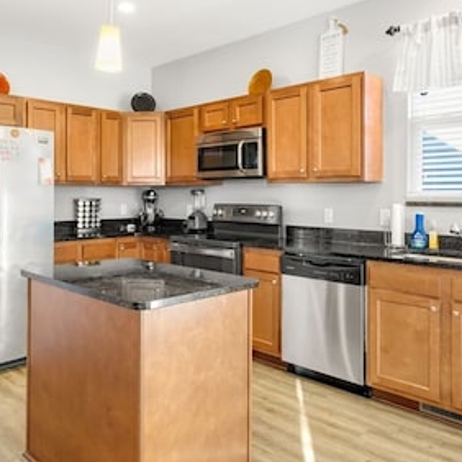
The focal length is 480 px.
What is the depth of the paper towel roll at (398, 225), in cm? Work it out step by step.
Edges: (397, 202), (397, 248)
Actual size ≈ 33.5 cm
Apparent size = 248 - 202 = 46 px
Depth = focal length · actual size / apparent size = 480 · 33.5 / 46 = 349.6 cm
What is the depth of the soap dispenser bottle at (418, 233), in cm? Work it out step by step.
Edges: (419, 212), (418, 250)
Actual size ≈ 26.9 cm
Apparent size = √((419 - 418)² + (250 - 212)²) = 38 px
Depth = focal length · actual size / apparent size = 480 · 26.9 / 38 = 339.8 cm
